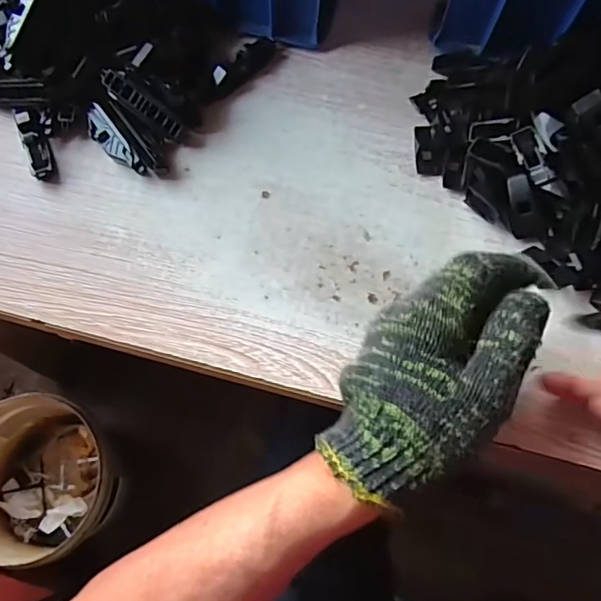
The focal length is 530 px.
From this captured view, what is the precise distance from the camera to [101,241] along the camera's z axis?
1.266ft

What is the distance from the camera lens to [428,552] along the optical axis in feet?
3.31

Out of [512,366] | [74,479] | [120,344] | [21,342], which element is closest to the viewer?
[512,366]

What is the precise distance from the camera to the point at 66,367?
1109 millimetres

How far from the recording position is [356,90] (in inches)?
17.34

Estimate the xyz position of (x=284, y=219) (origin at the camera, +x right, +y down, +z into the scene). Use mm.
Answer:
(-13, -61, 396)

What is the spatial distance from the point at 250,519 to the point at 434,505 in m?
0.83

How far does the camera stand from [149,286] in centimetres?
37.3

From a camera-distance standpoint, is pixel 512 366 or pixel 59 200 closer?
pixel 512 366

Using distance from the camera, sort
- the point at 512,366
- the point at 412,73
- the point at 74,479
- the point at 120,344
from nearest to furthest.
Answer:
the point at 512,366, the point at 120,344, the point at 412,73, the point at 74,479

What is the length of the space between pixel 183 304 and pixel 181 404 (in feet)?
2.59

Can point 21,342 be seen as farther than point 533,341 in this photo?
Yes

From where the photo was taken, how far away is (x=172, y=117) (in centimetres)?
40.2

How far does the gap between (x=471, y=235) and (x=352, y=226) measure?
0.09 m

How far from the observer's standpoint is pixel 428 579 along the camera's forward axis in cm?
99.4

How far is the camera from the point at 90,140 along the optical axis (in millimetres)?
410

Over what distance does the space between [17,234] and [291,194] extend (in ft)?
0.69

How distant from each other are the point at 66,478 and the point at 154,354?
28.56 inches

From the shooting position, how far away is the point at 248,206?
399 mm

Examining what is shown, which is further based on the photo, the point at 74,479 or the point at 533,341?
the point at 74,479

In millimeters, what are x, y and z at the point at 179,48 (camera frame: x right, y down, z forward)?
(-94, -194, 402)

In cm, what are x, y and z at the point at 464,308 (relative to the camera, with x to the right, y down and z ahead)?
(8.3, 0.4, 28.0)

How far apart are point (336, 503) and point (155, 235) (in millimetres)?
230
